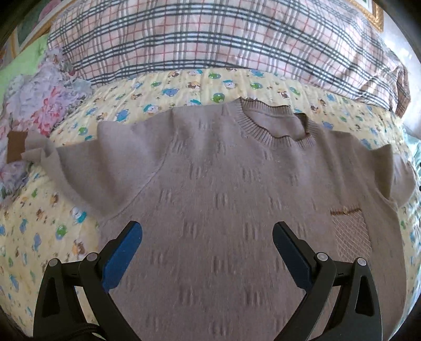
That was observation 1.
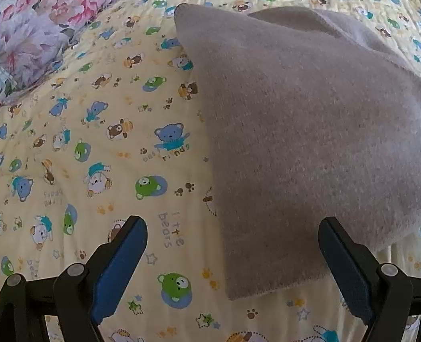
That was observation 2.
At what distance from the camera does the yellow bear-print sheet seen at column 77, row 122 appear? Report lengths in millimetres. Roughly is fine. 267 millimeters
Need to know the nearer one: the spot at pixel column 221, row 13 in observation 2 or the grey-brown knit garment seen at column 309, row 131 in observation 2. The grey-brown knit garment seen at column 309, row 131 in observation 2
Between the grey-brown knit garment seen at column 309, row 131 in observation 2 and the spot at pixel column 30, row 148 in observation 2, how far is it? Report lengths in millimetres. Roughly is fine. 320 millimeters
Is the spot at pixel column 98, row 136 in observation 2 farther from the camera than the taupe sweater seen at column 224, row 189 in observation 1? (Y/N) Y
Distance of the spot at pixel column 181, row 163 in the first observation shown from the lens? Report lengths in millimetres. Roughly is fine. 205 millimeters
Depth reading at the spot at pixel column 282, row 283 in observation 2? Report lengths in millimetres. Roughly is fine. 126 millimeters
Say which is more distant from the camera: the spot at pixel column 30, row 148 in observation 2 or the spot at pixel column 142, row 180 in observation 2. The spot at pixel column 30, row 148 in observation 2
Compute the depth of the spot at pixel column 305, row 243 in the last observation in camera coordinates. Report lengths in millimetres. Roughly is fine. 127 millimeters
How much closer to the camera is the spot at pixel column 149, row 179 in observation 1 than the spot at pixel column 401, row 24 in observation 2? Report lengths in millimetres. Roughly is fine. 76 millimeters
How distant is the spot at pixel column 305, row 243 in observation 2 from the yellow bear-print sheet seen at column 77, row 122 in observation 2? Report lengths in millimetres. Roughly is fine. 274 millimeters
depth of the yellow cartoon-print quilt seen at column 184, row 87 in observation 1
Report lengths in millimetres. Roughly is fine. 296 millimeters
